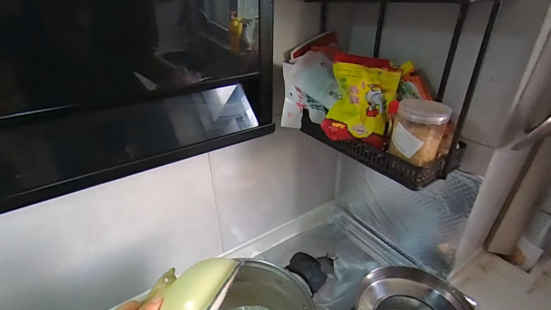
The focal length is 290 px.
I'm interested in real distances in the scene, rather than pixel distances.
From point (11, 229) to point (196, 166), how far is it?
33.6 cm

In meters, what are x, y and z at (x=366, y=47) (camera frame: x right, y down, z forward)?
(0.226, -0.267, 0.715)

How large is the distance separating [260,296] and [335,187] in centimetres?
51.8

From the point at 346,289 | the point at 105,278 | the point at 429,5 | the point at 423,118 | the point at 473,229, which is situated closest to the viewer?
the point at 423,118

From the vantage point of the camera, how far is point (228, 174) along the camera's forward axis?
736 mm

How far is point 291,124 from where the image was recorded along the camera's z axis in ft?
2.10

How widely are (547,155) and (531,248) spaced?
0.808 feet

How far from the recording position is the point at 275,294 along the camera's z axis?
21.40 inches

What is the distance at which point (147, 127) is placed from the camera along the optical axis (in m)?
1.07

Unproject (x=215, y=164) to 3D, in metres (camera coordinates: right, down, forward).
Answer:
(-0.141, 0.023, 0.680)

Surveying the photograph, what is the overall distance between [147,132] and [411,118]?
910 millimetres

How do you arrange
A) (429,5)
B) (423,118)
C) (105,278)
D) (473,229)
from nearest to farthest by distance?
1. (423,118)
2. (429,5)
3. (105,278)
4. (473,229)

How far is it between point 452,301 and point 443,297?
1.7 cm

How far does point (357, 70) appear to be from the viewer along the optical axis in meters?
0.62

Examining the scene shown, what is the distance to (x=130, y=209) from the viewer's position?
23.82 inches

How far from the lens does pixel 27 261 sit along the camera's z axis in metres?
0.54

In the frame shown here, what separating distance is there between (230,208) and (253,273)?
10.86 inches

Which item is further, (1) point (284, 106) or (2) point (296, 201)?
(2) point (296, 201)

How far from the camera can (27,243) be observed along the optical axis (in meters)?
0.53

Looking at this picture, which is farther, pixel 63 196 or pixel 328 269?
pixel 328 269

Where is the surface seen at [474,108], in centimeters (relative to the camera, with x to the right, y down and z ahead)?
(38.5, -8.9, 55.6)

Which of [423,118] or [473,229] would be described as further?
[473,229]

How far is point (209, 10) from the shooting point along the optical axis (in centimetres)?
244.0
